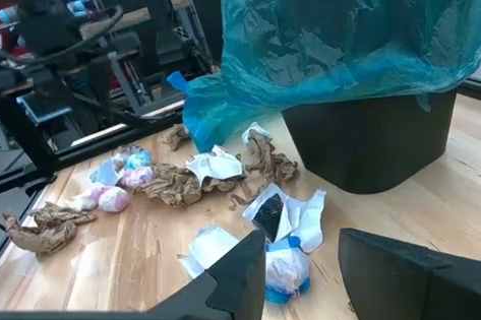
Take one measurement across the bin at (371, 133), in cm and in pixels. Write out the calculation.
True span ≈ 17.1 cm
Edge pixels: (299, 153), (447, 138)
Apparent span = √((447 − 299)² + (153 − 138)²) = 149 px
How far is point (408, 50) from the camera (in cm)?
25.4
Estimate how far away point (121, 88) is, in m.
2.71
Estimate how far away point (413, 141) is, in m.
0.34
